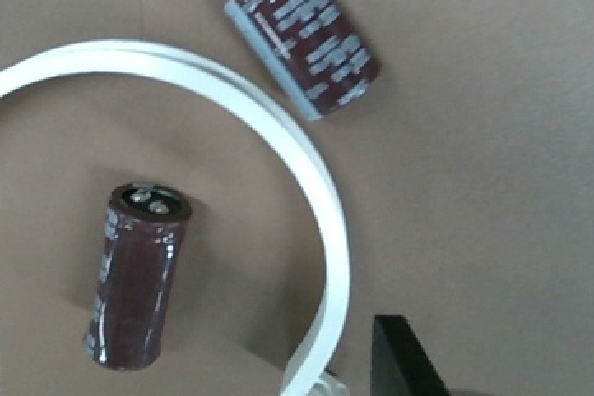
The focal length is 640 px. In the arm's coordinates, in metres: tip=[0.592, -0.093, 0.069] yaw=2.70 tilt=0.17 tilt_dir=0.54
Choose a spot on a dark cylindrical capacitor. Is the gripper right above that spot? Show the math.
Dark cylindrical capacitor: pixel (147, 216)
Going straight down, the gripper lands at: (215, 227)
Gap right in the picture ≈ -0.020 m
Gap up in the picture ≈ 0.015 m
Picture right, in the arm's axes = (cos(yaw), sin(yaw)) = (cos(2.70), sin(2.70)) = (-0.904, 0.427)
Picture up, in the arm's axes = (-sin(yaw), cos(yaw)) = (-0.427, -0.904)
Move = gap right × picture right + gap up × picture up = -0.020 × (-0.904, 0.427) + 0.015 × (-0.427, -0.904) = (0.012, -0.022) m
New position = tip + move = (0.592, -0.093) + (0.012, -0.022) = (0.604, -0.115) m
Distance to move = √(0.012² + (-0.022)²) = 0.025 m
Lined up (within 0.02 m)? 0.025 ≥ 0.02, so no
